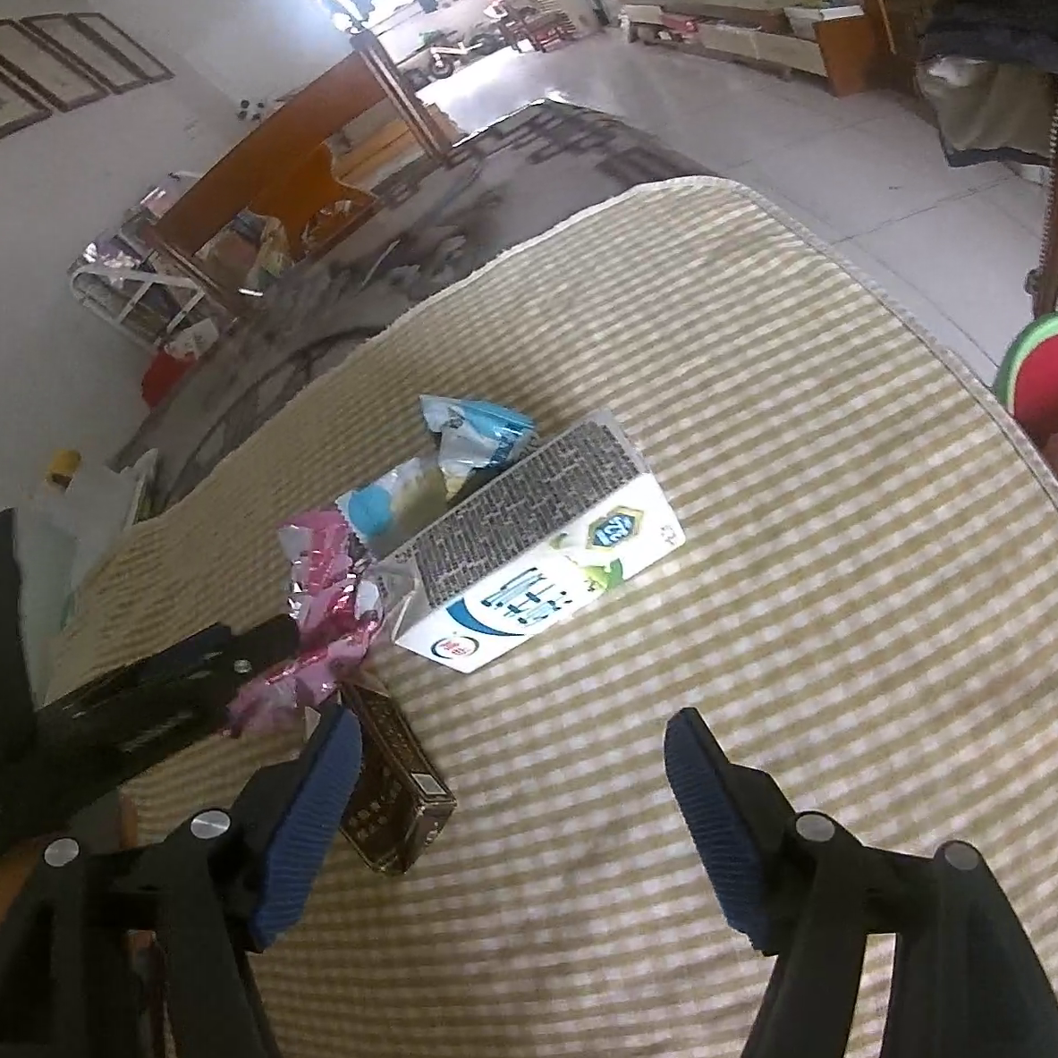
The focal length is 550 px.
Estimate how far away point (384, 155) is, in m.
1.517
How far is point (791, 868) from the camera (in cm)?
6.7
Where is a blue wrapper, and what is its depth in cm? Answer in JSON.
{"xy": [439, 469], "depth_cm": 21.9}
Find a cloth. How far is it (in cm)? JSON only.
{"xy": [824, 604], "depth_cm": 17.5}
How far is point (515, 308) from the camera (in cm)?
32.2
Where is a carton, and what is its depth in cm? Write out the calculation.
Location: (537, 559)
Edge pixels: (394, 635), (649, 471)
Size in the image = √((649 − 394)² + (635 − 471)²) = 303 px
Actual size ≈ 10.7 cm
Distance from the camera = focal length × actual size ÷ size in the image = 550 × 10.7 ÷ 303 = 19.4 cm
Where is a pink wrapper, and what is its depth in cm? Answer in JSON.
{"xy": [323, 622], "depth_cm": 24.4}
